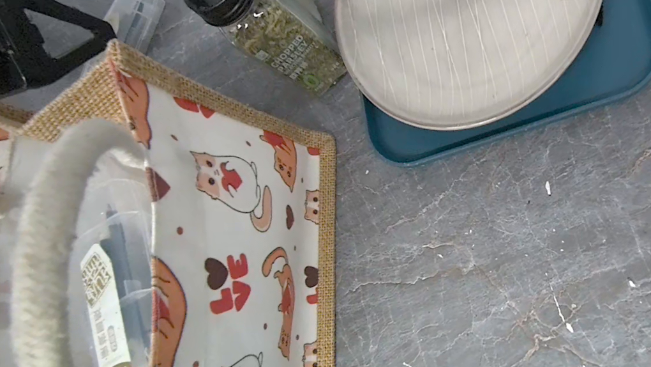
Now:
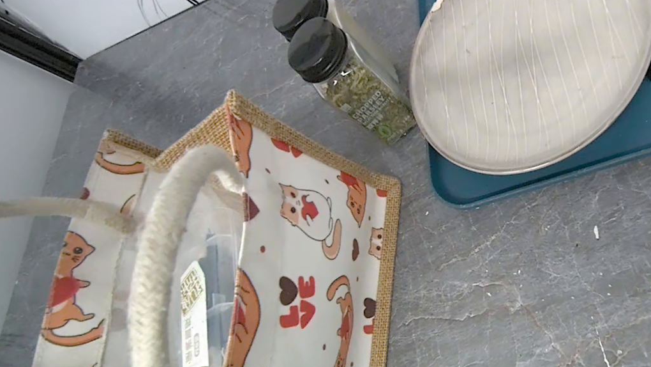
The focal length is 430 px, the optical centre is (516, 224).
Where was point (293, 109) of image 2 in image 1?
[195, 53]
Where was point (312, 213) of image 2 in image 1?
[235, 182]
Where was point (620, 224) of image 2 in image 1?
[572, 179]
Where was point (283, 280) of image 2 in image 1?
[209, 262]
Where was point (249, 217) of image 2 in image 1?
[157, 195]
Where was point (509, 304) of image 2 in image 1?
[462, 264]
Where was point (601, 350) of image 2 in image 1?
[556, 305]
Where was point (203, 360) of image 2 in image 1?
[123, 355]
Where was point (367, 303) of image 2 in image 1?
[309, 272]
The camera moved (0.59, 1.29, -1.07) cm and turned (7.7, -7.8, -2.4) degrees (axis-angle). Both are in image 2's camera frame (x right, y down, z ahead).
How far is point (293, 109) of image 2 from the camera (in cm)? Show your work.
Match in image 1: (195, 53)
Lens distortion: small, but non-square pixels can throw off triangulation
Depth ≈ 45.7 cm
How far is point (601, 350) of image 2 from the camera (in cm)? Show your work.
Match in image 1: (556, 305)
Lens distortion: small, but non-square pixels can throw off triangulation
Depth ≈ 28.3 cm
